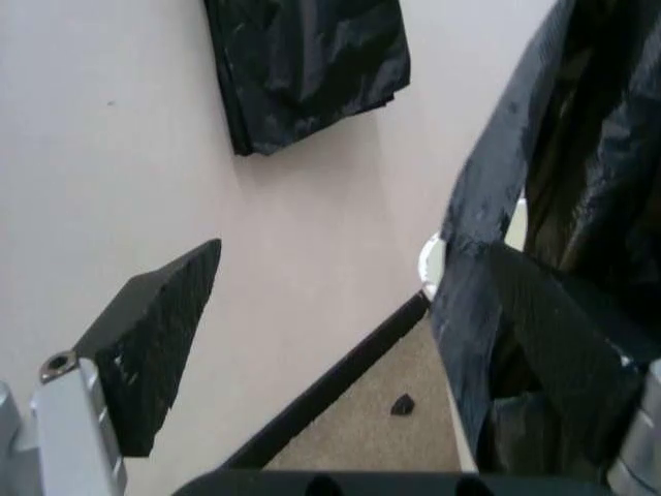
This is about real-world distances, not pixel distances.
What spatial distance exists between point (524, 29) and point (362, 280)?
31.38 inches

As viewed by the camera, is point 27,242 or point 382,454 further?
point 382,454

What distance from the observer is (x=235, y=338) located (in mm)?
544

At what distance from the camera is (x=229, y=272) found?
529mm

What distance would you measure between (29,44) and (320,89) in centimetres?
36.2

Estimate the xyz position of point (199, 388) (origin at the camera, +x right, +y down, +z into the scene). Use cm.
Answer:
(-19.9, 15.9, 51.4)

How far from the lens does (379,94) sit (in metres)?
0.574

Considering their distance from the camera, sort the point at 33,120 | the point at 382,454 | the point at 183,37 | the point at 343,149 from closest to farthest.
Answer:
the point at 33,120 < the point at 183,37 < the point at 382,454 < the point at 343,149

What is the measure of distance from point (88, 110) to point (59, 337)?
0.696 ft

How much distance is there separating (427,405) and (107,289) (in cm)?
52.6

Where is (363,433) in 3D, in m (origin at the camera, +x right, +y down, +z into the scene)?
(0.059, 0.242, 0.591)

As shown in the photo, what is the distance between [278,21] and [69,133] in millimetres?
298

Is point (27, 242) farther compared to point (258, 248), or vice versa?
point (258, 248)

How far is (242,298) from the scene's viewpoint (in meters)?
0.545

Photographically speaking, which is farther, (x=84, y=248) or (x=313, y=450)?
(x=313, y=450)

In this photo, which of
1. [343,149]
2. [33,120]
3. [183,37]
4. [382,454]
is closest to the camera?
[33,120]

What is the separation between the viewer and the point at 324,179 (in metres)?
0.623

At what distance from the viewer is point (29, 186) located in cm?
38.2

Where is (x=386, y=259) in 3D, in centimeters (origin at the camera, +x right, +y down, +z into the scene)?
(12.5, 1.6, 73.3)

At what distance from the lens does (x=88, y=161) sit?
41.2 cm

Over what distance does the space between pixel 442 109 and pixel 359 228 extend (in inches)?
12.82

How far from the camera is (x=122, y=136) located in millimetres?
431

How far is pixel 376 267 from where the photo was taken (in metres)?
0.718
